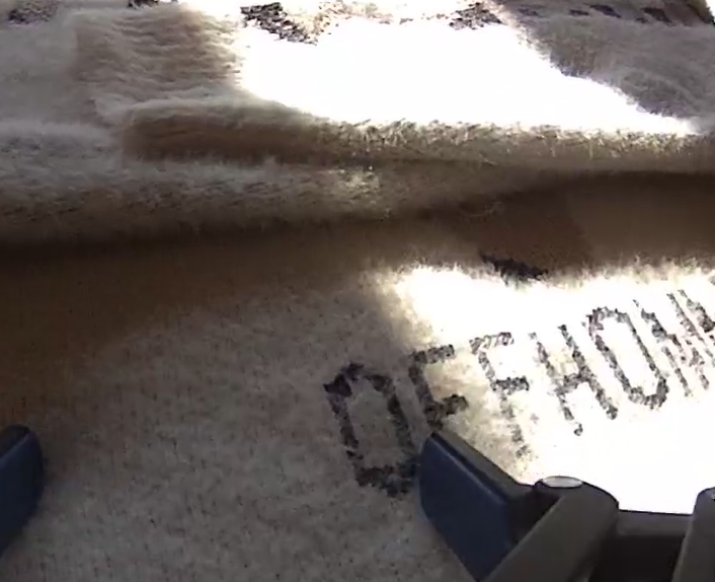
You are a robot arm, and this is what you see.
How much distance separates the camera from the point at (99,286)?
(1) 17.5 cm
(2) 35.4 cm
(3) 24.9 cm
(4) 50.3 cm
1
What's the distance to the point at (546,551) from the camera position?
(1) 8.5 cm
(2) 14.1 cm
1
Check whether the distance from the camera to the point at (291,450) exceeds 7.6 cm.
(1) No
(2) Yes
2
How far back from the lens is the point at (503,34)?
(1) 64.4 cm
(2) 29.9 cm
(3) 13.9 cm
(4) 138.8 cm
2
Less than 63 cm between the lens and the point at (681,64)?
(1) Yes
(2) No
1
